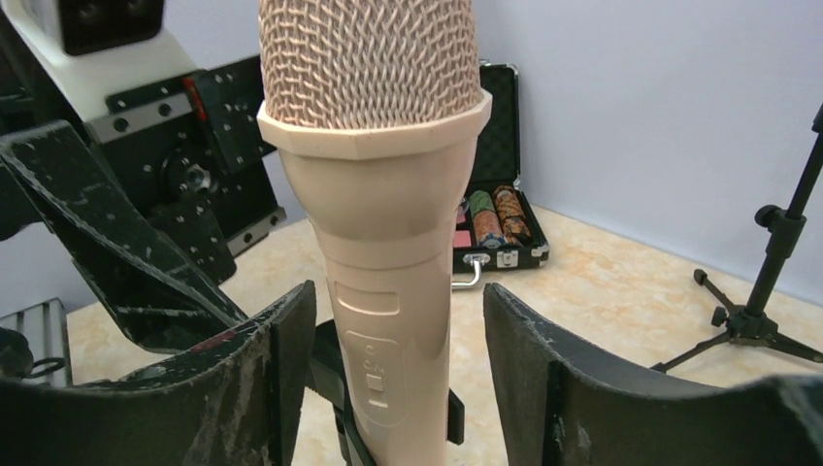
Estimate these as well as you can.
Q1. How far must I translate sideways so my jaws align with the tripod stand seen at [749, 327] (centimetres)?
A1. 34.3 cm to the right

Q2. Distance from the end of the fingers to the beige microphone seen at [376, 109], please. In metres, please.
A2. 0.082 m

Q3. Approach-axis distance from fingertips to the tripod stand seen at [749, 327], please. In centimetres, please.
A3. 11.7 cm

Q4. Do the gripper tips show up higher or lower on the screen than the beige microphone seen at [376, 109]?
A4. lower

